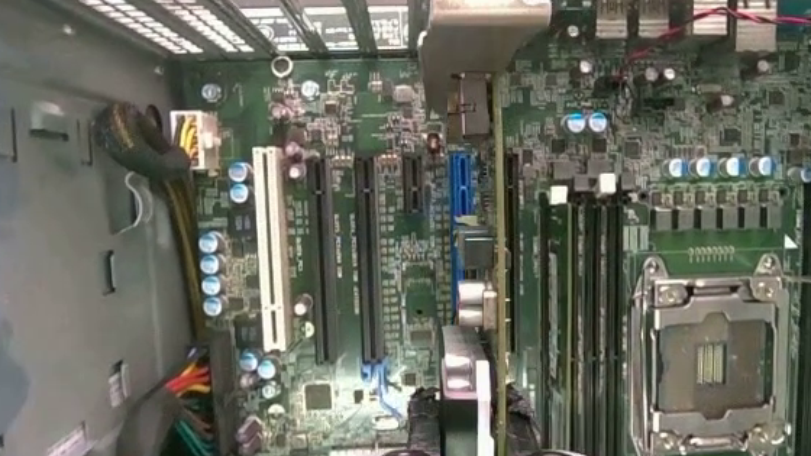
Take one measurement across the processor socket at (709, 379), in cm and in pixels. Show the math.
Physical span ≈ 8.3 cm
Opposite edges: (708, 276), (710, 451)
Apparent span = √((710 − 708)² + (451 − 276)²) = 175 px
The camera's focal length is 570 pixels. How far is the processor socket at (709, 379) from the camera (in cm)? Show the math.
Distance = focal length × physical span / apparent span = 570 × 8.3 / 175 = 27.0 cm
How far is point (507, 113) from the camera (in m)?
0.250
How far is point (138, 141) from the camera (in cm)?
18.3
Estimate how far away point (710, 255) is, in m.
0.260
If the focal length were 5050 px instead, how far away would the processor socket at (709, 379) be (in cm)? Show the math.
Distance = focal length × physical span / apparent span = 5050 × 8.3 / 175 = 239.5 cm
